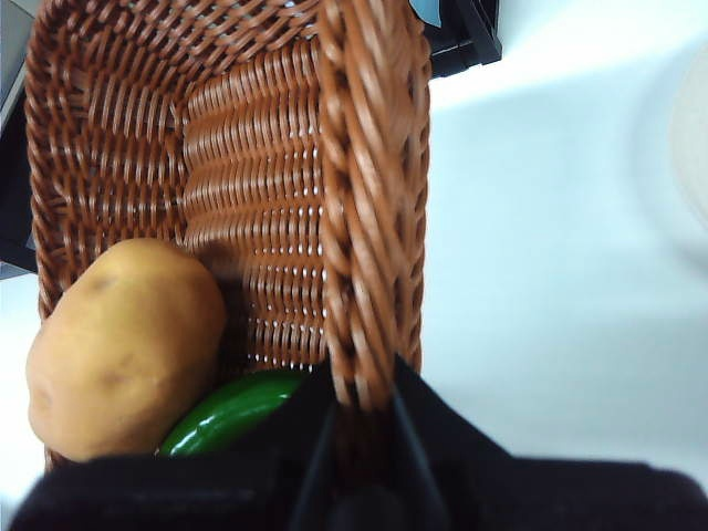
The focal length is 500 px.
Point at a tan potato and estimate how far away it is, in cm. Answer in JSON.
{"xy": [122, 360], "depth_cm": 16.1}
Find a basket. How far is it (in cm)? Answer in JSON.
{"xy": [249, 132], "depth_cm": 20.5}
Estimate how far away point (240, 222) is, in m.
0.204
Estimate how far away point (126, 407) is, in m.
0.161
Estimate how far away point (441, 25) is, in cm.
42.9
